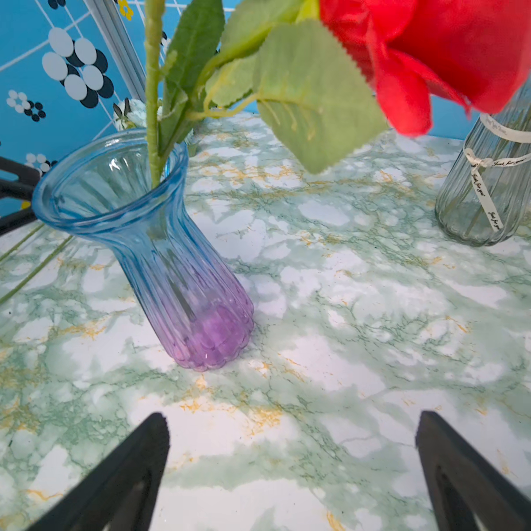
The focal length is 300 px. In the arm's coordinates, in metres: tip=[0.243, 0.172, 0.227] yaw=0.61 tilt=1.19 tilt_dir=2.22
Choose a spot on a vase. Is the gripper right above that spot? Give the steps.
Vase: at (95, 200)
Where the gripper would land: (312, 498)
Gap right in the picture ≈ -0.149 m
Gap up in the picture ≈ 0.155 m
Picture right, in the arm's axes = (cos(yaw), sin(yaw)) = (cos(0.61), sin(0.61)) = (0.820, 0.573)
Picture up, in the arm's axes = (-sin(yaw), cos(yaw)) = (-0.573, 0.820)
Move = gap right × picture right + gap up × picture up = -0.149 × (0.820, 0.573) + 0.155 × (-0.573, 0.820) = (-0.211, 0.042) m
New position = tip + move = (0.243, 0.172) + (-0.211, 0.042) = (0.032, 0.214) m
Distance to move = √((-0.211)² + 0.042²) = 0.215 m
Lined up (within 0.02 m)? 0.215 ≥ 0.02, so no
